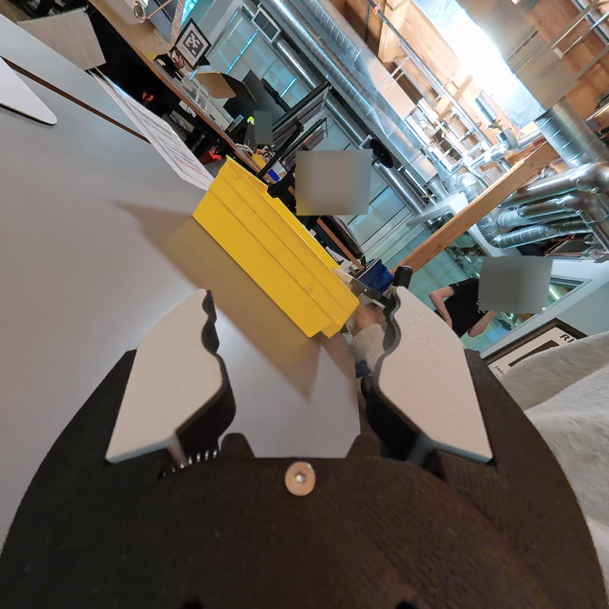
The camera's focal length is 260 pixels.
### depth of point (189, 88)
7.9 ft

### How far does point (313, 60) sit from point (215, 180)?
20.8 ft

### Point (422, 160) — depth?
15.5 ft

